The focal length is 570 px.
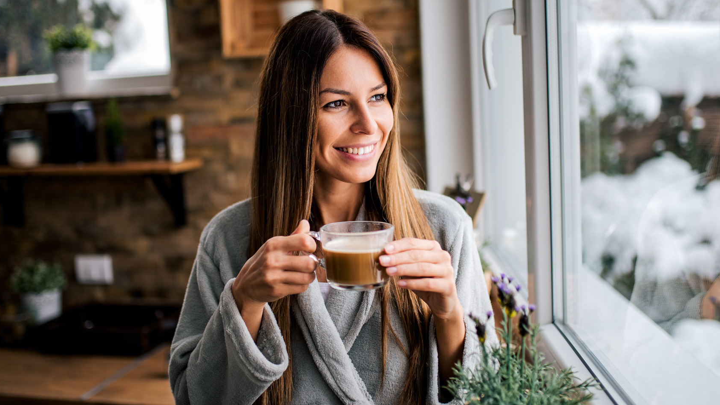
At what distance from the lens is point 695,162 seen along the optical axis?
2.90ft

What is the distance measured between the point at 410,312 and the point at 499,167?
1.07m

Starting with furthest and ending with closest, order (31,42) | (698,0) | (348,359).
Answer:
(31,42) → (348,359) → (698,0)

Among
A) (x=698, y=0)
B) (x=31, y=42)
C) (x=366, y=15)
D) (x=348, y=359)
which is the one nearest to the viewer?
(x=698, y=0)

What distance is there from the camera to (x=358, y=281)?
92cm

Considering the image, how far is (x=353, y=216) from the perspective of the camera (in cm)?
137

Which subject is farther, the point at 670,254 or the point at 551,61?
the point at 551,61

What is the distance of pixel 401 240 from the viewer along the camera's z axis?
94 cm

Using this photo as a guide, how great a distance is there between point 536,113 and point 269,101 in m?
0.59

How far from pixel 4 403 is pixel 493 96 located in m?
2.12

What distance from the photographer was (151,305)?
8.69 ft

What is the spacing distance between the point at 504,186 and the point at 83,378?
173 cm

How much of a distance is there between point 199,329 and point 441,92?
1.44 metres

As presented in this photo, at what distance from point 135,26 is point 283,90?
5.98 ft

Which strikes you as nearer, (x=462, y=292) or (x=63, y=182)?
(x=462, y=292)

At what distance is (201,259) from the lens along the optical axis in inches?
51.6

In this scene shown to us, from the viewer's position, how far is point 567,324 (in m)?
1.31

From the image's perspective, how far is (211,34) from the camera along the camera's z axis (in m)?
2.52

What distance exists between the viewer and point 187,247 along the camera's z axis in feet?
8.73

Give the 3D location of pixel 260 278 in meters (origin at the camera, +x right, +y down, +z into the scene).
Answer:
(-0.17, 0.13, 0.96)

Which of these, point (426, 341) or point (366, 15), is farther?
point (366, 15)

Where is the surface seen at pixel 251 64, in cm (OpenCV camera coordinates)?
(-48, -61, 250)

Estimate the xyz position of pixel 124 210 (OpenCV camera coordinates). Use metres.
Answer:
(-1.14, 0.04, 2.70)
